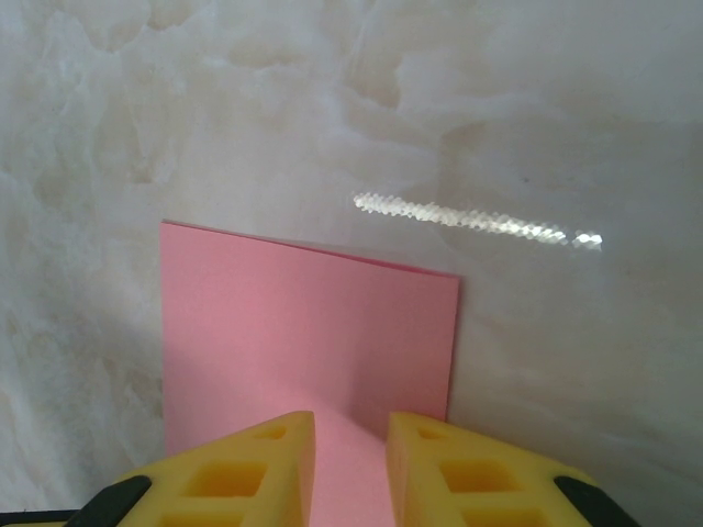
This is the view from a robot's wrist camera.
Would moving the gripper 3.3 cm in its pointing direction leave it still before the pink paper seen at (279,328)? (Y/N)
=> N
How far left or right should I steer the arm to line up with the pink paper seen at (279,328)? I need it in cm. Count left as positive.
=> 1.9
